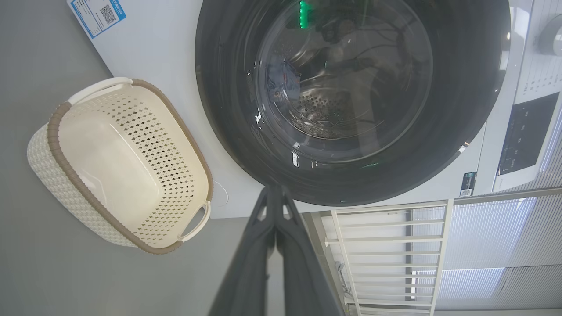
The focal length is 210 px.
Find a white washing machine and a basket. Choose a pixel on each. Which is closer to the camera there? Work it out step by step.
White washing machine: pixel (373, 102), depth ~ 37.1 cm
Basket: pixel (117, 163), depth ~ 43.3 cm
Depths: 37.1 < 43.3
Closer to the camera: white washing machine
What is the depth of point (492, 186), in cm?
40.8
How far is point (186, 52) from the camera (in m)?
0.37
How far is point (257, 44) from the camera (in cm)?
34.5
